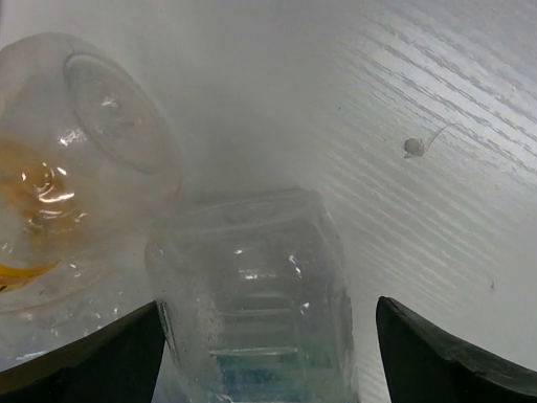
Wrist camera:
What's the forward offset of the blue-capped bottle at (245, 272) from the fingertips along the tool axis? 0.007 m.
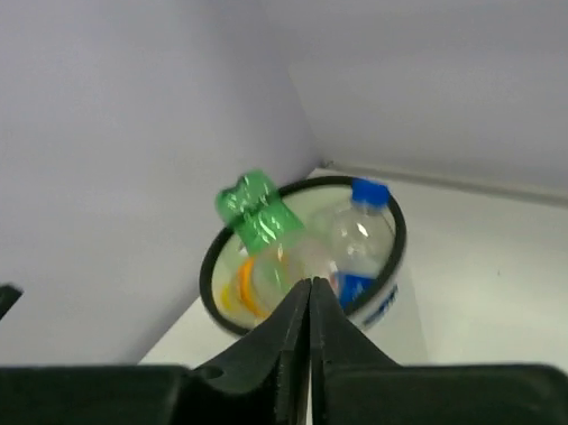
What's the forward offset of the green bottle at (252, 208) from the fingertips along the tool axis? 0.191 m.
